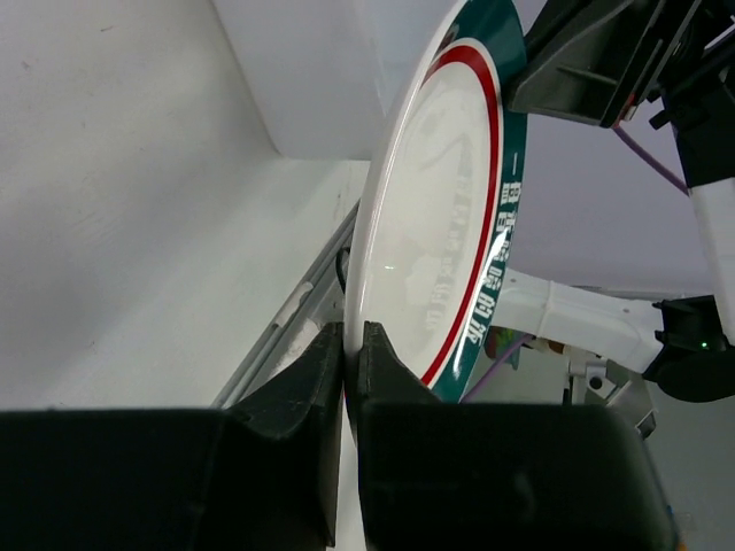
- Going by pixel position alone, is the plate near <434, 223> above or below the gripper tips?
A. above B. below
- A
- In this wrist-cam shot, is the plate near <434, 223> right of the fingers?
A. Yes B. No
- A
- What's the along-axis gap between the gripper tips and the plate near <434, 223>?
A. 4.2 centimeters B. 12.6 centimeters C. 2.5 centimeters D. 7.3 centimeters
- D
